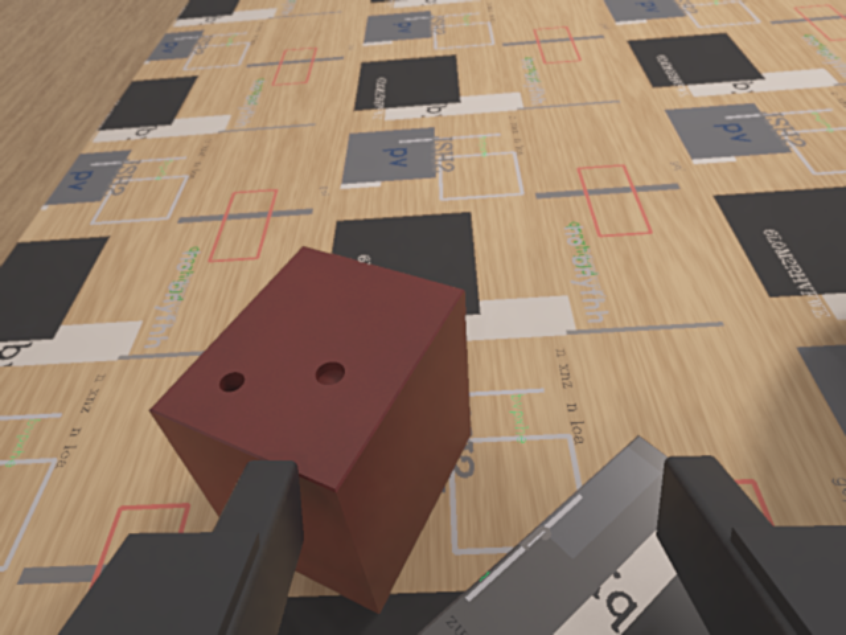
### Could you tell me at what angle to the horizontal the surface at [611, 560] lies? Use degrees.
0

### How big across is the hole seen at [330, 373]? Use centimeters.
0.7

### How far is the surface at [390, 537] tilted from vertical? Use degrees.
0

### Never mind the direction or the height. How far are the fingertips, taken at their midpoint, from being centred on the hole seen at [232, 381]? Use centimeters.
6.3

